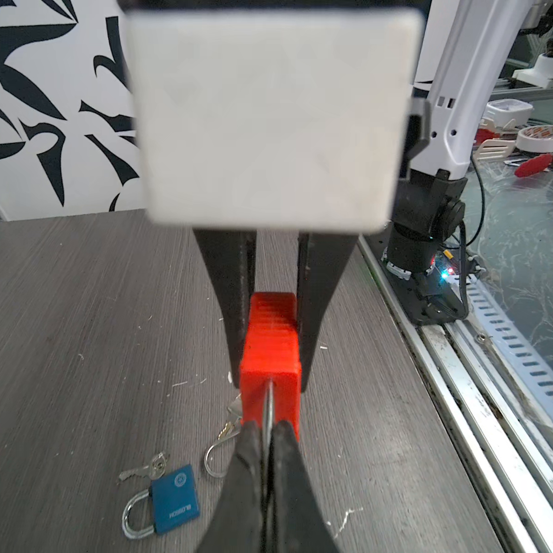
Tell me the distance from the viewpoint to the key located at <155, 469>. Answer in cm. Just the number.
28.8
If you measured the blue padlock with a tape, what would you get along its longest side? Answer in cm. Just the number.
6.7
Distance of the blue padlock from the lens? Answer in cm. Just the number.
26.2
